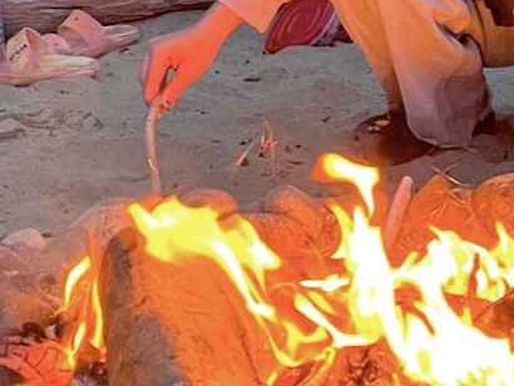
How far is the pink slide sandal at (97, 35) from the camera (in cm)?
371.5
